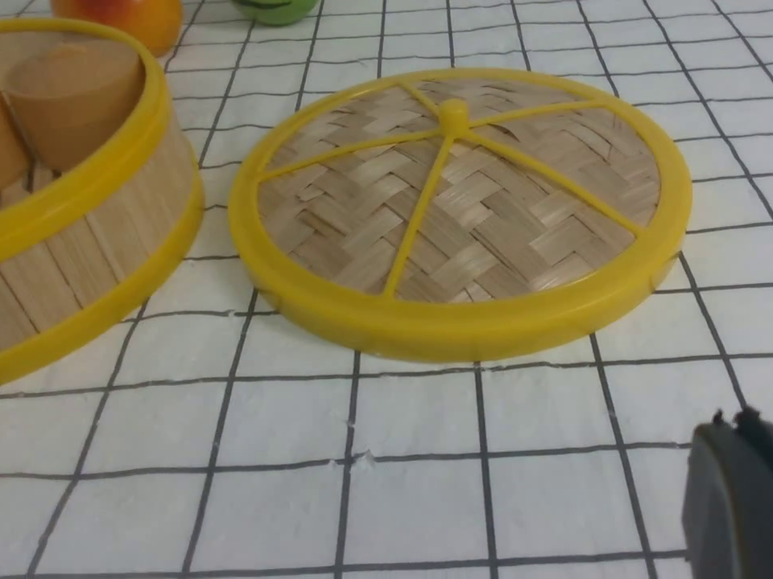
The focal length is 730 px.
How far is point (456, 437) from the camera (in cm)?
26.1
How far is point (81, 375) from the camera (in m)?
0.296
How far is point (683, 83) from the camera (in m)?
0.443
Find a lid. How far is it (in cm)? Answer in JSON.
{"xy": [461, 187], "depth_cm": 32.6}
